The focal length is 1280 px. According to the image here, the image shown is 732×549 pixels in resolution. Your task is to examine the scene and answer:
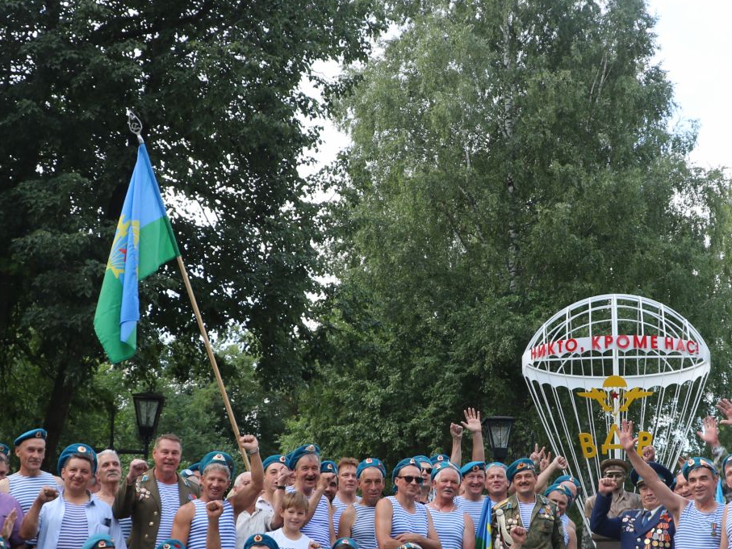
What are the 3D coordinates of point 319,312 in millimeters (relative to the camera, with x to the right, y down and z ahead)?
(-879, 733, 24469)

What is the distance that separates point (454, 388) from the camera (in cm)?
3319

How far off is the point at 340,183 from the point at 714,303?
11504mm

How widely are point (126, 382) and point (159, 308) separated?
2.68m

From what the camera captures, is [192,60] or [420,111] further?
[420,111]

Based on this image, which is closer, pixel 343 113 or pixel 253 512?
pixel 253 512

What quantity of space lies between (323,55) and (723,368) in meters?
16.7

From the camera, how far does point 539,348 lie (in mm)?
21978

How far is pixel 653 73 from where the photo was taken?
34.8 meters

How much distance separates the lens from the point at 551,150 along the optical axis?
1312 inches

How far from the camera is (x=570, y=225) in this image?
3204 cm

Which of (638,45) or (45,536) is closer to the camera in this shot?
(45,536)

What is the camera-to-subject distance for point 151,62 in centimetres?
2194

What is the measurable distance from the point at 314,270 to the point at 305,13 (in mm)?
4577

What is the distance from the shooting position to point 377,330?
2813 centimetres

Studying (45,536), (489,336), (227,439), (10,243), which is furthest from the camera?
(227,439)

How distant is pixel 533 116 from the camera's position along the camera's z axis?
108 feet

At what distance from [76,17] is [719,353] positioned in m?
19.9

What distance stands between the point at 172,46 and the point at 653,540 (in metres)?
14.4

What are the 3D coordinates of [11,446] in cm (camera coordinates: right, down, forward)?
(-940, 460, 3475)

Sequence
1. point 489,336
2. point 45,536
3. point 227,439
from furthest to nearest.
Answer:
point 227,439 → point 489,336 → point 45,536

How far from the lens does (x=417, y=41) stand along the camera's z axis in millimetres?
34394

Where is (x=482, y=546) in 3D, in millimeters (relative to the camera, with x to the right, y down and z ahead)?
(951, 2229, 10361)
